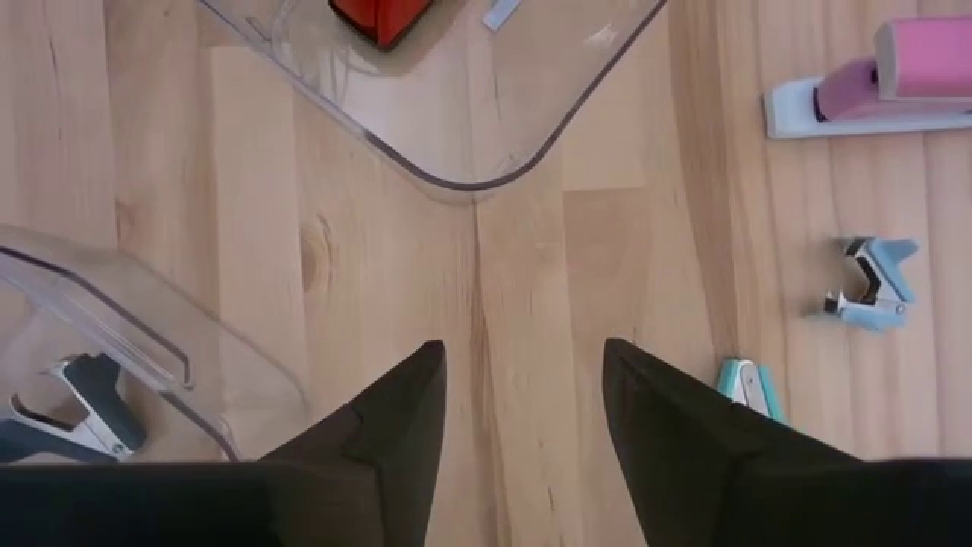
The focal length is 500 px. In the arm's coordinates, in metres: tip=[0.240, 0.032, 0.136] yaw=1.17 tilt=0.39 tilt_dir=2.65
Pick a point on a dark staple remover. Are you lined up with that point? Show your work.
Dark staple remover: at (102, 398)
Where the gripper would land: (490, 320)
Error right in the image: about -0.186 m
Error up in the image: about -0.036 m
Image right, in the arm's axes = (cos(yaw), sin(yaw)) = (cos(1.17), sin(1.17)) = (0.390, 0.921)
Image up, in the arm's axes = (-sin(yaw), cos(yaw)) = (-0.921, 0.390)
Move = error right * image right + error up * image up = -0.186 * (0.390, 0.921) + (-0.036) * (-0.921, 0.390) = (-0.039, -0.185) m
Target = tip + move = (0.240, 0.032) + (-0.039, -0.185) = (0.201, -0.153) m
Distance to move = sqrt((-0.039)^2 + (-0.185)^2) = 0.189 m
Lined up (within 0.02 m)? 0.189 >= 0.02, so no
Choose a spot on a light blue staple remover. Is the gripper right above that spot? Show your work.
Light blue staple remover: at (874, 284)
Where the gripper would land: (490, 320)
Error right in the image: about 0.202 m
Error up in the image: about 0.020 m
Image right, in the arm's axes = (cos(yaw), sin(yaw)) = (cos(1.17), sin(1.17)) = (0.390, 0.921)
Image up, in the arm's axes = (-sin(yaw), cos(yaw)) = (-0.921, 0.390)
Move = error right * image right + error up * image up = 0.202 * (0.390, 0.921) + 0.020 * (-0.921, 0.390) = (0.060, 0.194) m
Target = tip + move = (0.240, 0.032) + (0.060, 0.194) = (0.300, 0.226) m
Distance to move = sqrt(0.060^2 + 0.194^2) = 0.203 m
Lined up (within 0.02 m)? 0.203 >= 0.02, so no
